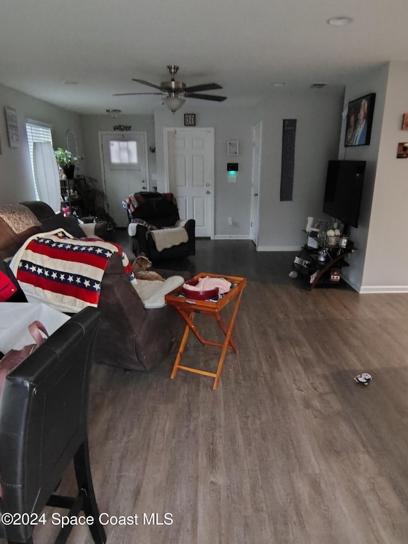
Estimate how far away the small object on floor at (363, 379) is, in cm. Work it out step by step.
Edges: (354, 379), (372, 379)
Physical span ~ 12.4 cm
Span in pixels = 372 - 354 = 18 px
Focal length ~ 360 px
Depth = focal length * physical span / span in pixels = 360 * 12.4 / 18 = 248.0 cm
